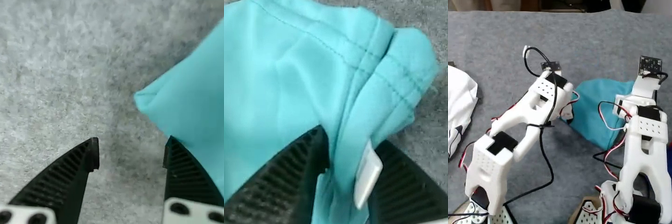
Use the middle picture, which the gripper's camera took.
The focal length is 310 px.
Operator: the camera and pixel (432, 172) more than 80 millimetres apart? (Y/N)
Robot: Y
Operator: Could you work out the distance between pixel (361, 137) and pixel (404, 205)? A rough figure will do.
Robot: 38 millimetres
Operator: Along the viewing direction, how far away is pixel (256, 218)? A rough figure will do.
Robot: 87 millimetres
